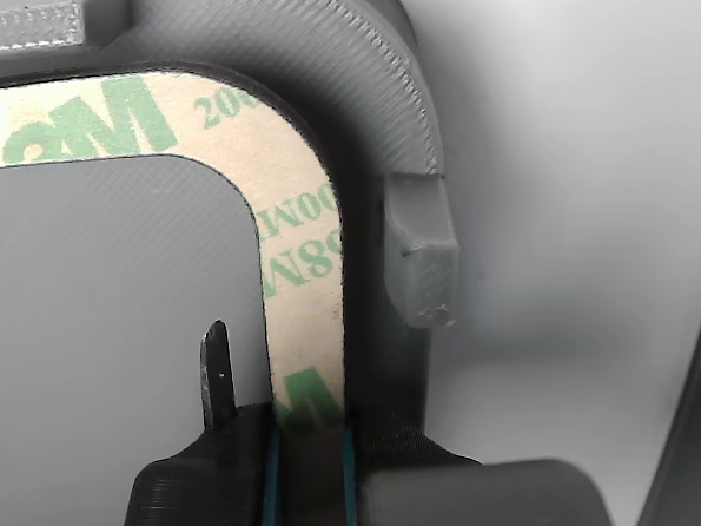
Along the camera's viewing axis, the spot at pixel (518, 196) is 16.8 cm out.
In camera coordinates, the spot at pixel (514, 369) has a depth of 19.2 cm.
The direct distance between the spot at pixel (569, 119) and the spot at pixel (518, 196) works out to 2.0 cm.
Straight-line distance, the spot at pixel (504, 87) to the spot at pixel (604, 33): 2.5 cm.
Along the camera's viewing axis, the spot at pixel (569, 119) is 15.9 cm out.
